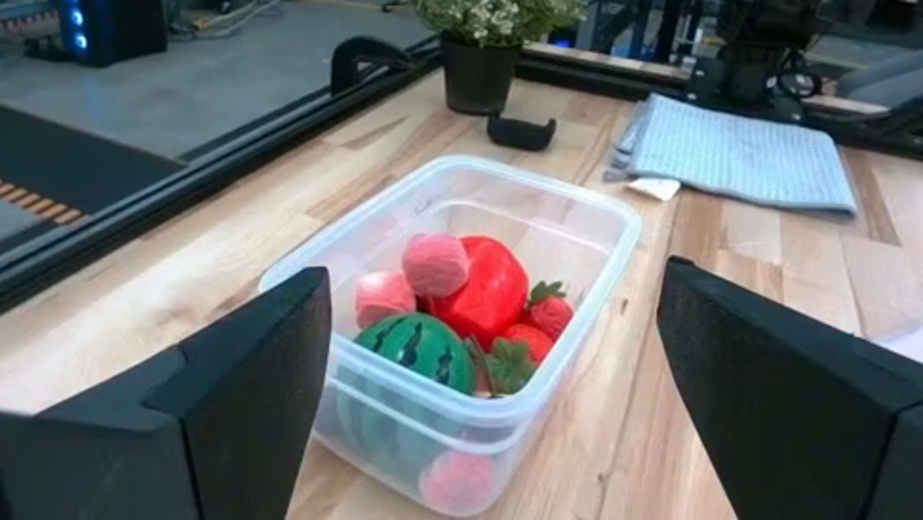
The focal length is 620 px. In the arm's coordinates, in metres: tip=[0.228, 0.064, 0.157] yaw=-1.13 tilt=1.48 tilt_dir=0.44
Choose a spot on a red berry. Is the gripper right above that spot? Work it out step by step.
Red berry: pixel (524, 332)
Going straight down, the gripper lands: below the image
Offset right in the image ~ 0.043 m
Offset up in the image ~ 0.140 m
Image right, in the arm's axes = (cos(yaw), sin(yaw)) = (cos(-1.13), sin(-1.13)) = (0.427, -0.904)
Image up, in the arm's axes = (-sin(yaw), cos(yaw)) = (0.904, 0.427)
Move = offset right * image right + offset up * image up = 0.043 * (0.427, -0.904) + 0.140 * (0.904, 0.427) = (0.145, 0.021) m
Goal = tip + move = (0.228, 0.064) + (0.145, 0.021) = (0.373, 0.085) m
Distance to move = sqrt(0.145**2 + 0.021**2) = 0.147 m
Lined up (within 0.02 m)? 0.147 >= 0.02, so no
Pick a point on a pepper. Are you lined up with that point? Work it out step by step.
Pepper: pixel (480, 309)
Going straight down, the gripper lands: below the image
Offset right in the image ~ 0.022 m
Offset up in the image ~ 0.145 m
Image right, in the arm's axes = (cos(yaw), sin(yaw)) = (cos(-1.13), sin(-1.13)) = (0.427, -0.904)
Image up, in the arm's axes = (-sin(yaw), cos(yaw)) = (0.904, 0.427)
Move = offset right * image right + offset up * image up = 0.022 * (0.427, -0.904) + 0.145 * (0.904, 0.427) = (0.140, 0.042) m
Goal = tip + move = (0.228, 0.064) + (0.140, 0.042) = (0.368, 0.106) m
Distance to move = sqrt(0.140**2 + 0.042**2) = 0.146 m
Lined up (within 0.02 m)? 0.146 >= 0.02, so no
